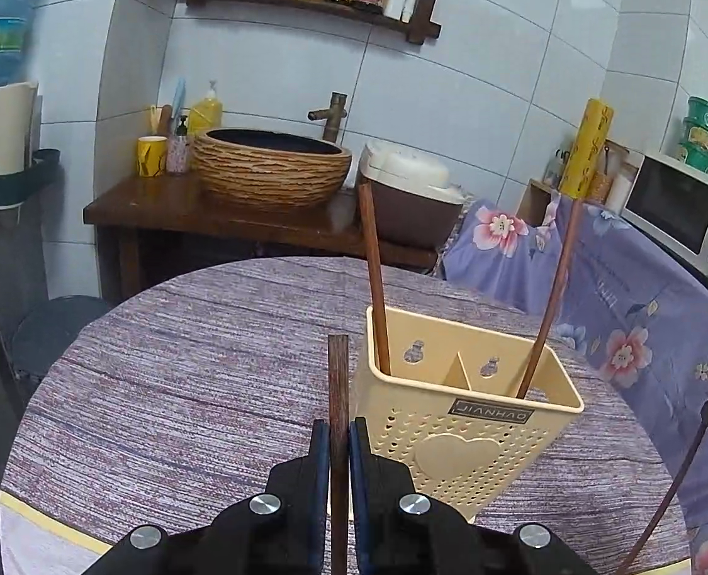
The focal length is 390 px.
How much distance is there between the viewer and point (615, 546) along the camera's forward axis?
25.8 cm

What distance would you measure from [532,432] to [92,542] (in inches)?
12.15

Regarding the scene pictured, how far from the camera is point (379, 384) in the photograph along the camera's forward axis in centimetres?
18.9

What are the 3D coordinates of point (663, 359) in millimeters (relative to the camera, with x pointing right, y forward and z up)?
(682, 635, -132)

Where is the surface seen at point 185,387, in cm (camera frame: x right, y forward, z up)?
(-16.2, 33.6, -9.4)

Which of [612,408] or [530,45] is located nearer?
[612,408]

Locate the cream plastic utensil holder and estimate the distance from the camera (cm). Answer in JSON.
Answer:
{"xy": [471, 432], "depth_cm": 20.8}

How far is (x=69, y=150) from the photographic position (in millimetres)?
651

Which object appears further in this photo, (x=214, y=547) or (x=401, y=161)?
(x=401, y=161)

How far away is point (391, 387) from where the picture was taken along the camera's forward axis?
0.190 meters

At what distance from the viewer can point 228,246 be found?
44.94 inches

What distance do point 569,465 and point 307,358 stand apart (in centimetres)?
32.9

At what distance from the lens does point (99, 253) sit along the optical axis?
0.788 m

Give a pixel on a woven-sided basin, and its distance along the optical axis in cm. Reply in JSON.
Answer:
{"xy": [273, 168], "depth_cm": 74.0}

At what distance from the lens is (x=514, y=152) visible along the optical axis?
123.1cm

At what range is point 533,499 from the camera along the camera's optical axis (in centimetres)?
31.0

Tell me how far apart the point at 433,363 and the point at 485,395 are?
7.2 cm

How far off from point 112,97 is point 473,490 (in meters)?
0.972

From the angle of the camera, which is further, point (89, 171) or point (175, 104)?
point (175, 104)
